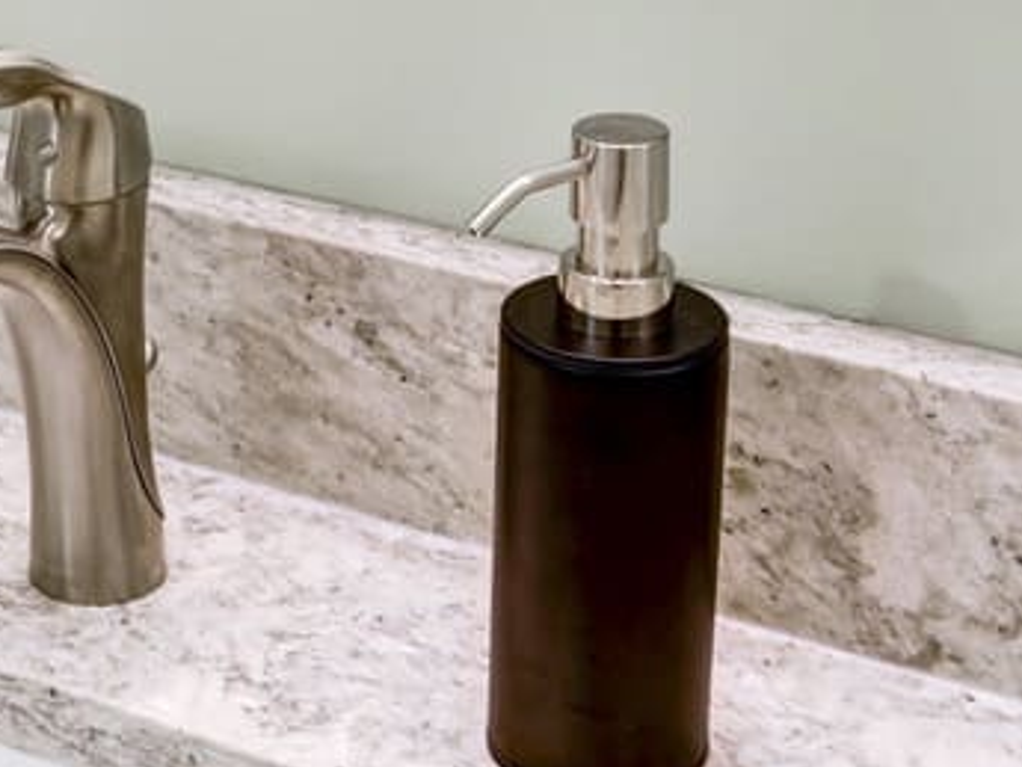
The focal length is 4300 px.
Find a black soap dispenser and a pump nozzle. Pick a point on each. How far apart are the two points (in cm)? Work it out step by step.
Black soap dispenser: at (605, 490), depth ≈ 120.5 cm
Pump nozzle: at (608, 214), depth ≈ 120.4 cm
Gap across the image ≈ 7.7 cm
Depth gap = 120.5 - 120.4 = 0.1 cm
Distance = sqrt(gap across the image^2 + depth gap^2) = sqrt(7.7^2 + 0.1^2) = 7.7 cm
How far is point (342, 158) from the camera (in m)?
1.375
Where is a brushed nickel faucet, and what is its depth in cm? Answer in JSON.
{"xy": [45, 327], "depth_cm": 130.3}
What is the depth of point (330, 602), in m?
1.334
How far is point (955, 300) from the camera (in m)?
1.276
